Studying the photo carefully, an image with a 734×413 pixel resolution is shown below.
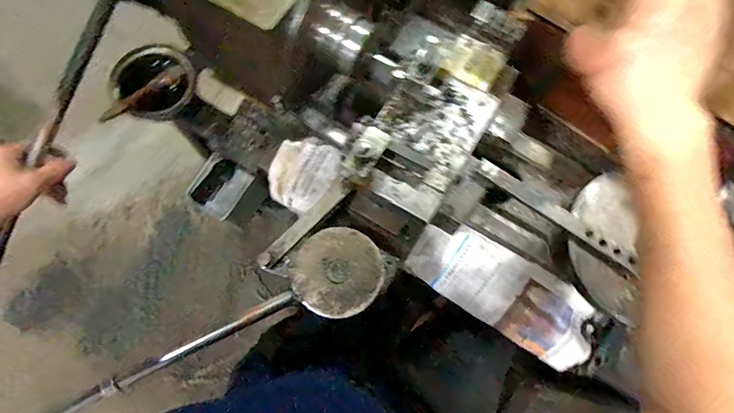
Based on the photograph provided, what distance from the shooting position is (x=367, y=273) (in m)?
0.48

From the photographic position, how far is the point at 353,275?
18.78 inches

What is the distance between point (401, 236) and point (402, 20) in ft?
1.42

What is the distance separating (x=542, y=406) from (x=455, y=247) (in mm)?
664

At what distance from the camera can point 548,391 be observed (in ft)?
3.43

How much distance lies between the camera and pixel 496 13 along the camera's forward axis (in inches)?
22.14

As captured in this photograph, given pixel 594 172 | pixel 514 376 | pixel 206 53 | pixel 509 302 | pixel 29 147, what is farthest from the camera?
pixel 514 376

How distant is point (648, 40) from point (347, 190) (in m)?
0.31

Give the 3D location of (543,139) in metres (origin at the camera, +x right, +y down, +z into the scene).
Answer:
(0.236, -0.090, 0.570)

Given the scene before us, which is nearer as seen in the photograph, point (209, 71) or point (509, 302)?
point (509, 302)

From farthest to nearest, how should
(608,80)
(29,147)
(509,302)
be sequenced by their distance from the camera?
(509,302), (29,147), (608,80)

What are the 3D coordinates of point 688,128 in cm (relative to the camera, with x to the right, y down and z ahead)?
(21.5, -5.2, 28.5)

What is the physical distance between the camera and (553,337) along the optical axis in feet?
2.00

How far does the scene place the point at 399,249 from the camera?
51.5 cm

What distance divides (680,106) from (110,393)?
0.59 meters

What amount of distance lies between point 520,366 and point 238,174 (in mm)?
798

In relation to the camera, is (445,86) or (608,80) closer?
(608,80)

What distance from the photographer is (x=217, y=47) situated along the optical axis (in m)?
0.70

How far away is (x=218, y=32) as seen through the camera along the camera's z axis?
689 mm

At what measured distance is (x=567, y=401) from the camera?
1.01m

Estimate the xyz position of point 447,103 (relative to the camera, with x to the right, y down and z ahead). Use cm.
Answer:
(9.7, -12.3, 50.9)

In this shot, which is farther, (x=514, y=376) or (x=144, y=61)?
(x=514, y=376)

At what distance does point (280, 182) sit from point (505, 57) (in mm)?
388
